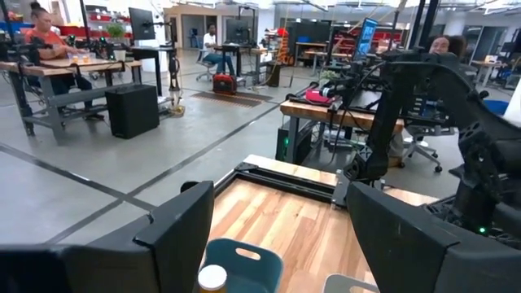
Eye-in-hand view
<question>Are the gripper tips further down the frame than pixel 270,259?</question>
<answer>nope</answer>
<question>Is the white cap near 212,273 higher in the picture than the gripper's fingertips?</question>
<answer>nope</answer>
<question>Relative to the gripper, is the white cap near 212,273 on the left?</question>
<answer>yep</answer>
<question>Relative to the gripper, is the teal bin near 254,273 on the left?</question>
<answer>yep</answer>
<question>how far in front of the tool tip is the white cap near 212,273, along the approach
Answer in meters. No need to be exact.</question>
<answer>0.23 m</answer>
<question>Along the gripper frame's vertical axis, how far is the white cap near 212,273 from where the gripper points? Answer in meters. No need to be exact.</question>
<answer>0.28 m down</answer>
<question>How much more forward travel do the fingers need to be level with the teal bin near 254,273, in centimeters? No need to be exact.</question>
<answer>29 cm</answer>
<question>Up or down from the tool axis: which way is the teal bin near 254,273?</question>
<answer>down</answer>
